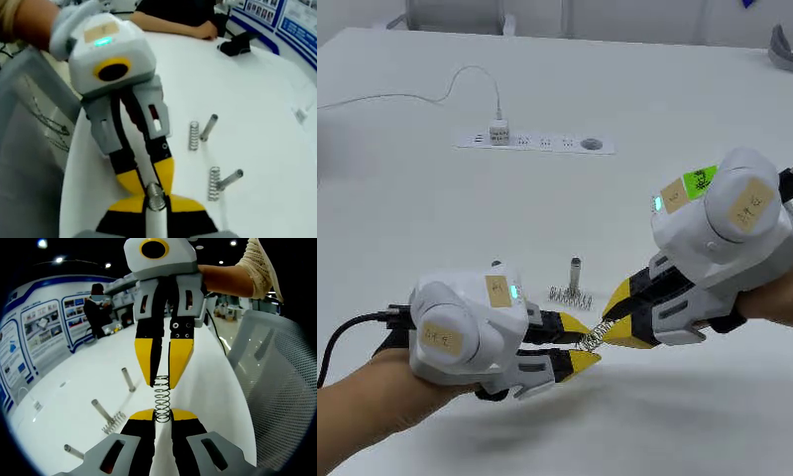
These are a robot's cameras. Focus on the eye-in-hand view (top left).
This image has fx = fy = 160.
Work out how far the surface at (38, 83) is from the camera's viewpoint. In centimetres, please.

20.5 cm

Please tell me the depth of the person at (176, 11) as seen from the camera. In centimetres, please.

57.5 cm

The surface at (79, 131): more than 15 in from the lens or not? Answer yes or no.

no

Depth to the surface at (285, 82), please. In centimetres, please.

46.3 cm

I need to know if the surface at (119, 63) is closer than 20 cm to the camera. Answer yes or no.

yes

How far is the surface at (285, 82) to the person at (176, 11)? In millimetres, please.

564 mm

